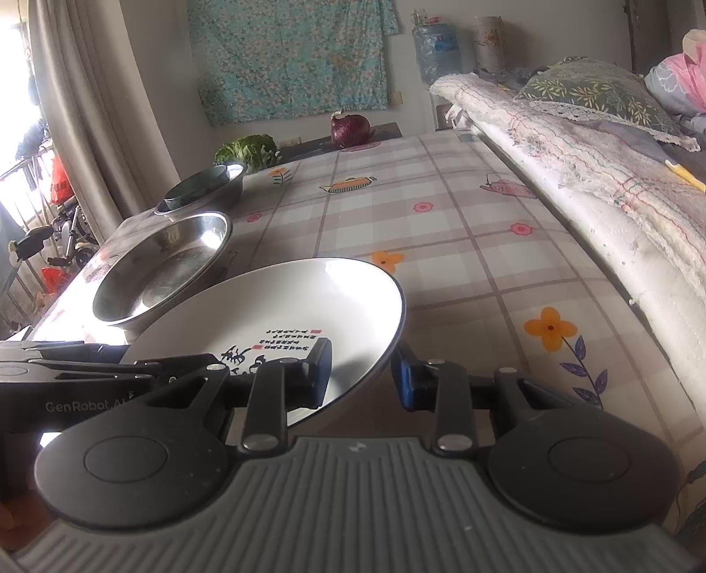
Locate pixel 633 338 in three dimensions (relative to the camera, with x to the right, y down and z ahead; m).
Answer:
(0.180, 0.046, 0.156)

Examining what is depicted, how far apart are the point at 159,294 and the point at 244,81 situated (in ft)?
6.616

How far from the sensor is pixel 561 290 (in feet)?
0.672

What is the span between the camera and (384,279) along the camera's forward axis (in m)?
0.165

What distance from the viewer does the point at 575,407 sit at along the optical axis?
5.9 cm

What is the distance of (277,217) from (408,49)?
189.9 centimetres

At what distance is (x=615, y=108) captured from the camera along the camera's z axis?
337 millimetres

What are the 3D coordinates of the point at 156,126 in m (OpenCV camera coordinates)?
(-1.108, -0.780, 1.452)

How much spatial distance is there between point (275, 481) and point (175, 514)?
0.72 inches

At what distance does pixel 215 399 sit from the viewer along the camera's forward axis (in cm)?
7.2

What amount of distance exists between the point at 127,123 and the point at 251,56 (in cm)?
88.7

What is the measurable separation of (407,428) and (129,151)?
2024 millimetres

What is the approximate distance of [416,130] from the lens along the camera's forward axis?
205.3 centimetres

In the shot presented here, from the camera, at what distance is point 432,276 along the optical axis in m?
0.251

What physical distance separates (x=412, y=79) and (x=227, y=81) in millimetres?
1207

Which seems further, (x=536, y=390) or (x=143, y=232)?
(x=143, y=232)

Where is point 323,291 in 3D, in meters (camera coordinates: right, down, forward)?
(-0.020, 0.014, 0.196)

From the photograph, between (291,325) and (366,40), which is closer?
(291,325)

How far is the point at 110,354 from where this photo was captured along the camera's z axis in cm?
16.7

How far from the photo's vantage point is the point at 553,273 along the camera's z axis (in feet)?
0.723

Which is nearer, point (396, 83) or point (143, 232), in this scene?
point (143, 232)

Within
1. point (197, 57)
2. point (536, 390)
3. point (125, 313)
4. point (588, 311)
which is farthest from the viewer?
point (197, 57)

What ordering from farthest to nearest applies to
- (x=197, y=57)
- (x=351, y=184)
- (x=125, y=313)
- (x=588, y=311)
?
(x=197, y=57) > (x=351, y=184) > (x=125, y=313) > (x=588, y=311)
